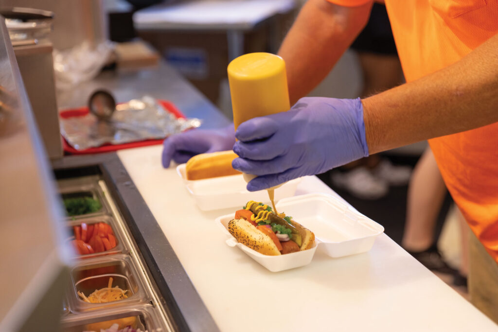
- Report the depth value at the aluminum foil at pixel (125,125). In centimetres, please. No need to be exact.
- 150 cm
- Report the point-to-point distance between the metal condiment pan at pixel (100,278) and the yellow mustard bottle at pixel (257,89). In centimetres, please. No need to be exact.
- 34 cm
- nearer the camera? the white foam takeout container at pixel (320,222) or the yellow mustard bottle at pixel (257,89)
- The yellow mustard bottle
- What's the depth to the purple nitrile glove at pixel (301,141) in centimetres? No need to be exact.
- 95 cm
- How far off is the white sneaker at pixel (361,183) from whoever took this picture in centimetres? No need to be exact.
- 267 cm
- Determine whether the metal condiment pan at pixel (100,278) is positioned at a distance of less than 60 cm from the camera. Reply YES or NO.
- NO
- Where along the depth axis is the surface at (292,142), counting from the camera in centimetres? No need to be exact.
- 95 cm
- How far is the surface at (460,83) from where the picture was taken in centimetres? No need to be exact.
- 92 cm
